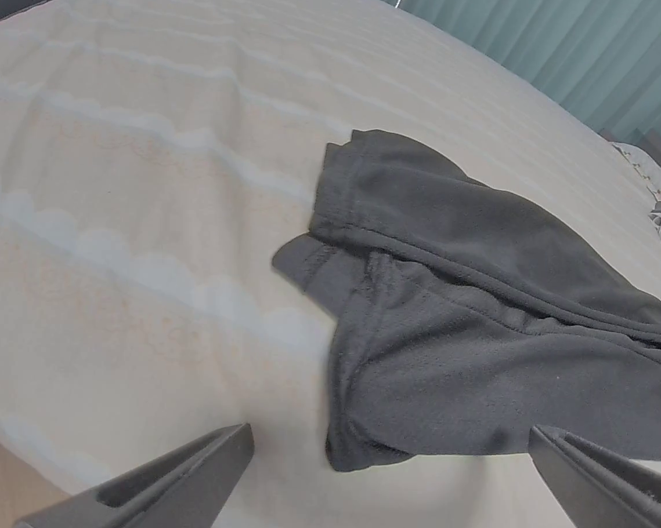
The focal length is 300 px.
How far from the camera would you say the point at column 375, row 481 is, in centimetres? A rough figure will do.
9 cm.

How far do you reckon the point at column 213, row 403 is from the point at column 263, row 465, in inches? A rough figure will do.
1 in.

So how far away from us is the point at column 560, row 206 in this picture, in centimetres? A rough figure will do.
26 cm.

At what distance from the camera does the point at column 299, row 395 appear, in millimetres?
97 mm.

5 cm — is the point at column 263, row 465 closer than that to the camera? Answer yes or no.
No.

